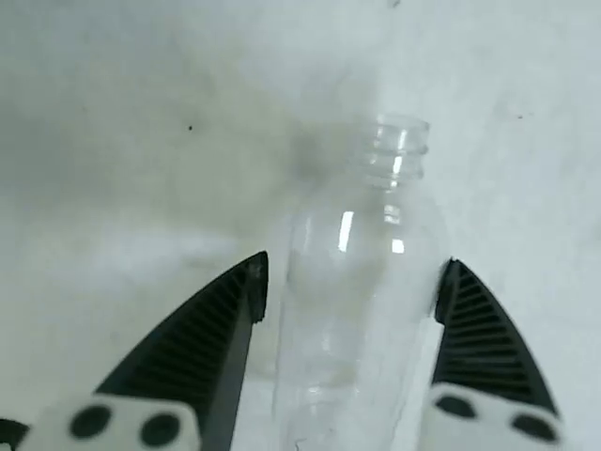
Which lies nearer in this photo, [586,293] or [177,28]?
[177,28]

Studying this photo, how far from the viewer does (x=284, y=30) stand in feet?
0.36

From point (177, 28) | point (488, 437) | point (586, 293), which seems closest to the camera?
point (488, 437)

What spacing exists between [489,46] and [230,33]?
6.9cm

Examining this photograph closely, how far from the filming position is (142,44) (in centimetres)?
11.0

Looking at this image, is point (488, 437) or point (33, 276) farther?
point (33, 276)

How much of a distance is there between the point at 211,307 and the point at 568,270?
11.7cm

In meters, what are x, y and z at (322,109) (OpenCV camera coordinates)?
(0.008, -0.031, 0.118)

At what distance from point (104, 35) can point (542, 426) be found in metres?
0.13

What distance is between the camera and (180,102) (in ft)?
0.38

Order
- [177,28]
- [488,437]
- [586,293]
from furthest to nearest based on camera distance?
[586,293], [177,28], [488,437]

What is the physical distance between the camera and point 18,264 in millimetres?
134

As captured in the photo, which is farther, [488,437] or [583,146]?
[583,146]

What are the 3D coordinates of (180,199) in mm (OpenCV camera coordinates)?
(-34, -6, 127)

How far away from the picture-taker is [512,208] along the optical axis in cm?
13.3

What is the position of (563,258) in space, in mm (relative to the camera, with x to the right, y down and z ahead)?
(88, 13, 141)

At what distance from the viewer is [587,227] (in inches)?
5.39

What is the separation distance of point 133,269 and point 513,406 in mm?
110

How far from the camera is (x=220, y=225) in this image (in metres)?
0.13

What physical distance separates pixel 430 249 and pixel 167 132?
0.09 m

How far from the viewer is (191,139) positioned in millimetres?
120

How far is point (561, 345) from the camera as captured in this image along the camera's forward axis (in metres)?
0.15

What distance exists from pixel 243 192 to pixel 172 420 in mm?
68
